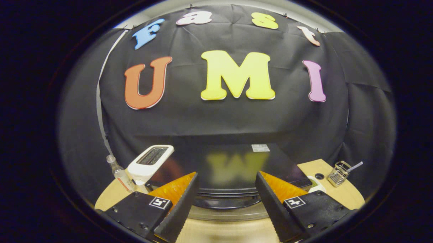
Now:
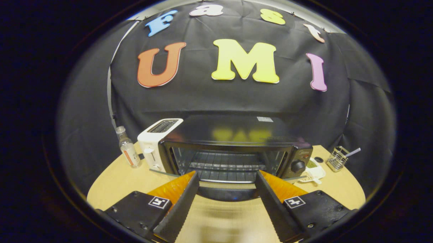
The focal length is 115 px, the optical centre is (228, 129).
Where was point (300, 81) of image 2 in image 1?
[297, 94]
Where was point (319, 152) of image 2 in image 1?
[320, 167]
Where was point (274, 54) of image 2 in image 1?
[268, 65]
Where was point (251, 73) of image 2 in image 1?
[244, 89]
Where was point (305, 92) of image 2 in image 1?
[303, 106]
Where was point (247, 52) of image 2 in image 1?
[238, 64]
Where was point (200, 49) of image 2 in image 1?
[187, 65]
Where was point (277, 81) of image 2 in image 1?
[272, 96]
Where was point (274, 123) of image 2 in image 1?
[270, 151]
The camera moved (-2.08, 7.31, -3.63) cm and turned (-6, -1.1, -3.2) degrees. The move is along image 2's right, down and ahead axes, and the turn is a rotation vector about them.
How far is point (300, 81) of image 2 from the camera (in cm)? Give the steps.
In image 1: (297, 94)
Lens distortion: too large to triangulate
Estimated depth ≈ 51.6 cm
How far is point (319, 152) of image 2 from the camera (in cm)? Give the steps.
In image 1: (320, 167)
Lens distortion: too large to triangulate
Estimated depth ≈ 46.8 cm
